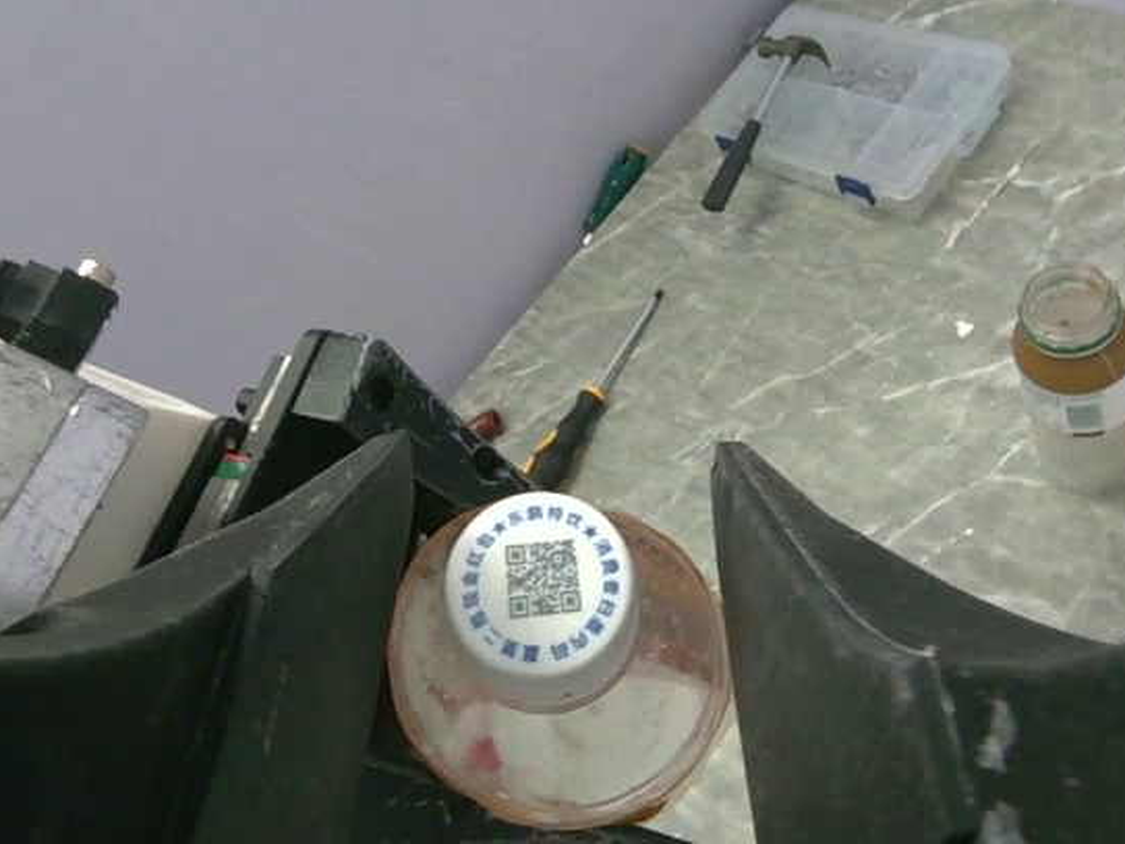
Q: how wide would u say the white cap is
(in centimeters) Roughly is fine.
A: 3 cm.
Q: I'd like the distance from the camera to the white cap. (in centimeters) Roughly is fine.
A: 13 cm.
